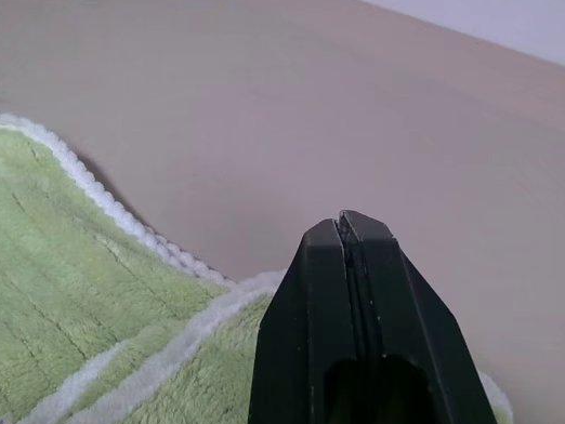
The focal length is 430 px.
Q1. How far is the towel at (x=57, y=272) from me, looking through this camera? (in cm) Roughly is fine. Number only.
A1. 20

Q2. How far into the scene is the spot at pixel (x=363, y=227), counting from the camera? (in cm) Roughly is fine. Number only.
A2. 8

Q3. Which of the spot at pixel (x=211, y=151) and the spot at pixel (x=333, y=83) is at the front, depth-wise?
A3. spot at pixel (x=211, y=151)

